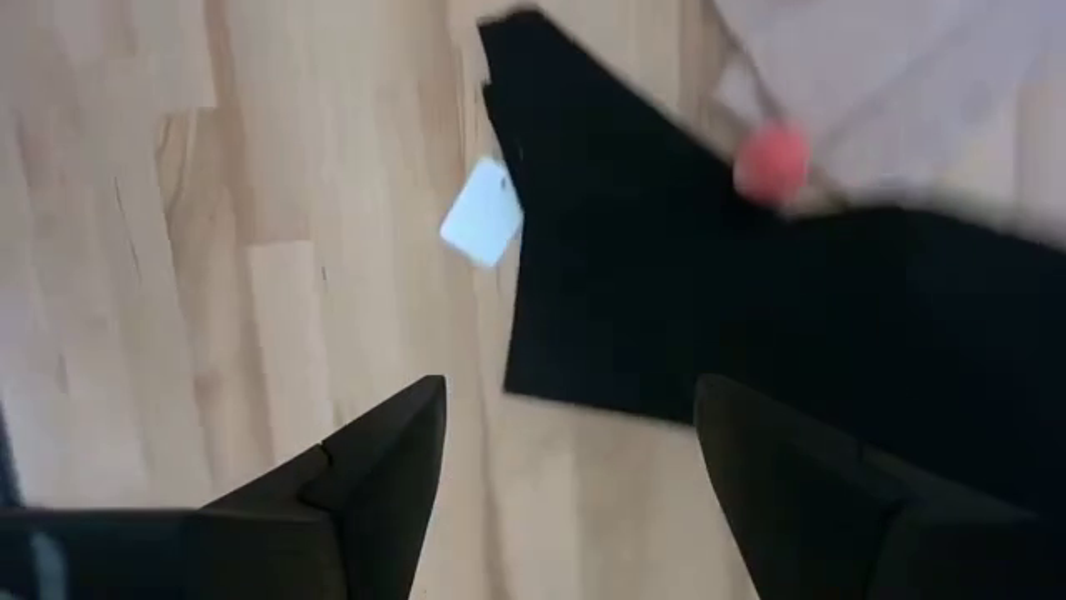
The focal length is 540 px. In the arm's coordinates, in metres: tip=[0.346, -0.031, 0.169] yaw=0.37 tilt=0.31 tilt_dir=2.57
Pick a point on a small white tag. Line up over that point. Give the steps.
Small white tag: at (483, 222)
Spot straight below the gripper: (611, 303)
Offset right in the image: about -0.069 m
Offset up in the image: about 0.042 m
Image right, in the arm's axes = (cos(yaw), sin(yaw)) = (cos(0.37), sin(0.37)) = (0.932, 0.362)
Image up, in the arm's axes = (-sin(yaw), cos(yaw)) = (-0.362, 0.932)
Move = offset right * image right + offset up * image up = -0.069 * (0.932, 0.362) + 0.042 * (-0.362, 0.932) = (-0.080, 0.014) m
Target = tip + move = (0.346, -0.031) + (-0.080, 0.014) = (0.266, -0.017) m
Distance to move = sqrt((-0.080)^2 + 0.014^2) = 0.081 m
Lined up before moving (within 0.02 m)? 0.081 >= 0.02, so no
